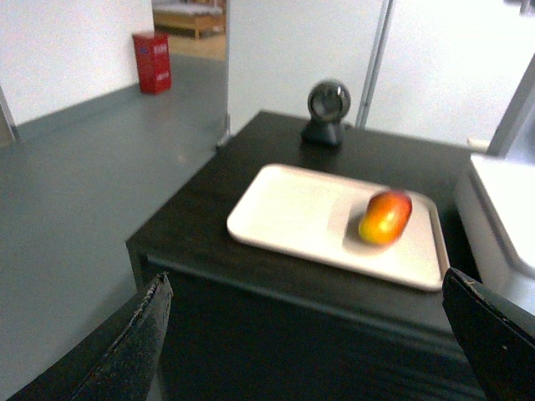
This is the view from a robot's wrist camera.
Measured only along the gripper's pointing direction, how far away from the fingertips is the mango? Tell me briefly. 30.4cm more.
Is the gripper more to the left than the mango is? yes
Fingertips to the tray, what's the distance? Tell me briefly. About 43.2cm.
